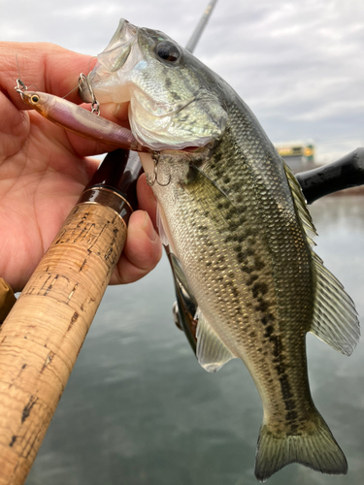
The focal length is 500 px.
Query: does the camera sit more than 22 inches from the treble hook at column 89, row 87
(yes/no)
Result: No
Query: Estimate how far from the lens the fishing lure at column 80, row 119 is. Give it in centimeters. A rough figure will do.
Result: It's roughly 24 centimeters from the lens.
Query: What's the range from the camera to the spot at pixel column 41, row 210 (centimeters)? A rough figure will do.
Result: I'd say 32 centimeters.
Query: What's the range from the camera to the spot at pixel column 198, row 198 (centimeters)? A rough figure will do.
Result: It's about 26 centimeters away.
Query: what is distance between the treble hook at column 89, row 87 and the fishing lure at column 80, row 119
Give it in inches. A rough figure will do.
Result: Straight line: 1 inch.
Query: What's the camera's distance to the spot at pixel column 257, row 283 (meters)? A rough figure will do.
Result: It's 0.27 meters away.
